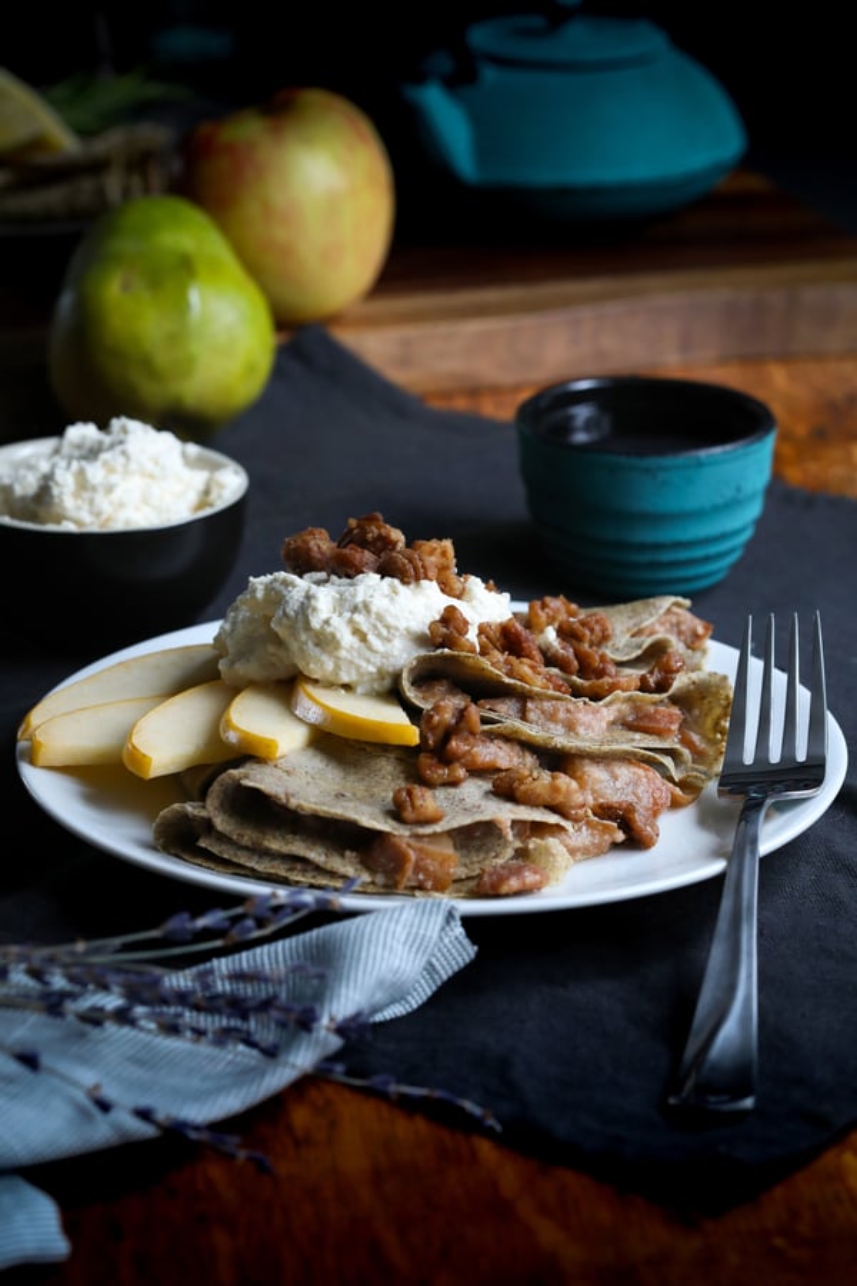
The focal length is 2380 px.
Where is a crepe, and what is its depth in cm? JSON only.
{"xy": [352, 820], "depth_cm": 58.2}
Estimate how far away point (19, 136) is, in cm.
113.2
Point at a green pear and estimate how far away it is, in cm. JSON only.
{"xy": [159, 320], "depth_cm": 88.1}
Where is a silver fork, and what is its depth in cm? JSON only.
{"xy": [737, 913], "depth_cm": 56.7}
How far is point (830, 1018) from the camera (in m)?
0.57
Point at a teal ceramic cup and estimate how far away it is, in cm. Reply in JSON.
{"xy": [644, 479], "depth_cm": 77.6}
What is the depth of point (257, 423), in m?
0.96
